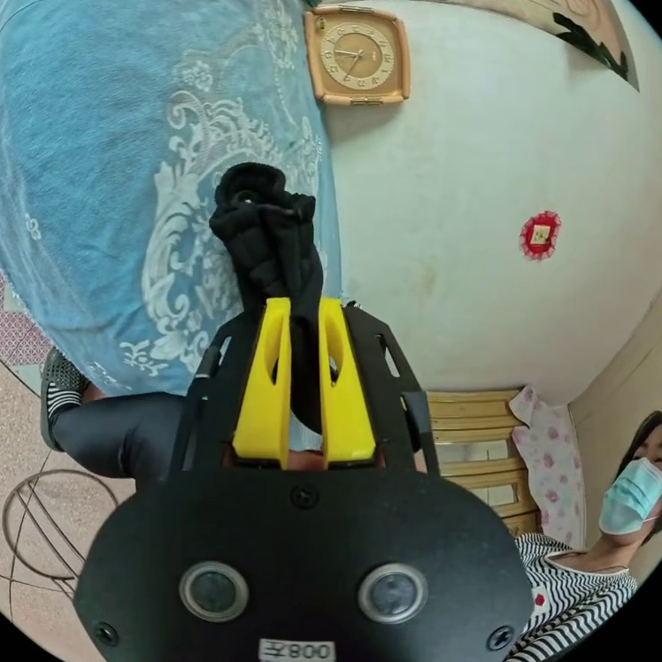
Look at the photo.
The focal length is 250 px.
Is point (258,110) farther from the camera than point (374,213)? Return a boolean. False
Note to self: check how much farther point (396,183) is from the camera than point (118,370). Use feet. Relative to the camera, point (396,183) is deeper than point (118,370) by 3 ft.
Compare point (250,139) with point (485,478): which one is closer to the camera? Point (250,139) and point (485,478) differ in depth, and the closer of them is point (250,139).
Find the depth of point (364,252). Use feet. From the lens, point (364,252) is about 5 ft away.
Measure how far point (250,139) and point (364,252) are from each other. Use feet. From point (250,139) to point (364,252) it is 4 ft.
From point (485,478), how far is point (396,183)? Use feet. The distance from point (485,478) to point (396,183) is 9 ft.
